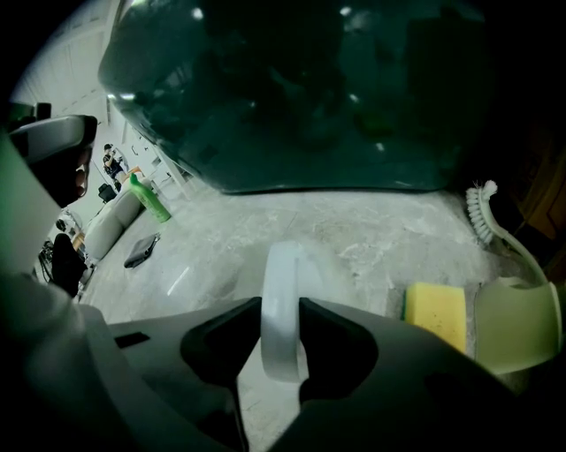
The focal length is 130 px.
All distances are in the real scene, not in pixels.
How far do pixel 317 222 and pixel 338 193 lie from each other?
0.089 meters

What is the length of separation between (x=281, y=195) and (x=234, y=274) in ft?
0.650

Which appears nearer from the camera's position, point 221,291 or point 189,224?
point 221,291

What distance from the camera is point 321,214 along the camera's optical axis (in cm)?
23.0

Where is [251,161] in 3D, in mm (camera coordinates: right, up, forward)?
(-62, 132, 242)

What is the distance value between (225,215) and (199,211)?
0.142m

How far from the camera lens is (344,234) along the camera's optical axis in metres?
0.191

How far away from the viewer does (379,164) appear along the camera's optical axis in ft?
0.589

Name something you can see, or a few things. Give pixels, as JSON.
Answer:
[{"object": "white handle", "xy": [283, 300]}, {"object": "white brush", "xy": [481, 213]}, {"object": "tub wall", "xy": [310, 98]}]

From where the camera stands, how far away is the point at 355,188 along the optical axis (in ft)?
0.825

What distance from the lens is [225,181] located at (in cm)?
31.6

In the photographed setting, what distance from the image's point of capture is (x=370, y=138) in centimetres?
15.0

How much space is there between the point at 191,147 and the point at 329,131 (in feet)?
0.913

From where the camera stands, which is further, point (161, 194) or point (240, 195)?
point (161, 194)

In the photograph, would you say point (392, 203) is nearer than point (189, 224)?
Yes

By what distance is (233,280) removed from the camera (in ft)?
0.606

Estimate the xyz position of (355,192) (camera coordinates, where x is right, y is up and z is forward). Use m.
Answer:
(0.145, 0.074, 0.247)

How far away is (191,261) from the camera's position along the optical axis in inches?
9.13
